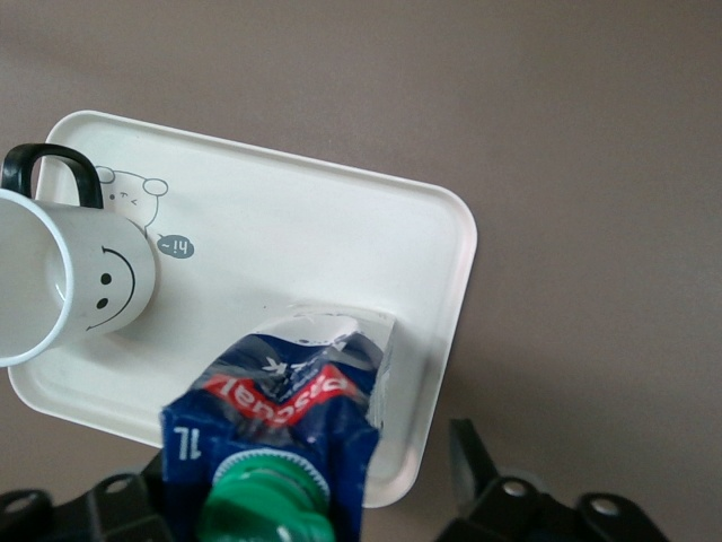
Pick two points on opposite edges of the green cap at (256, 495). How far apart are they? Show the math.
Real span ≈ 2.8 cm
Endpoints: (209, 495), (327, 495)
Span in the image = 327 − 209 = 118 px
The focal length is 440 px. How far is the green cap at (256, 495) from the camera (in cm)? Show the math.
Depth = focal length × real span ÷ span in the image = 440 × 2.8 ÷ 118 = 10.4 cm
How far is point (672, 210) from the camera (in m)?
0.276
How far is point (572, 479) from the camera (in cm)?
29.1
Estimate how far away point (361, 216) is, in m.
0.294
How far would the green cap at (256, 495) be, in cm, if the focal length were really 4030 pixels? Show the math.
Depth = focal length × real span ÷ span in the image = 4030 × 2.8 ÷ 118 = 95.6 cm
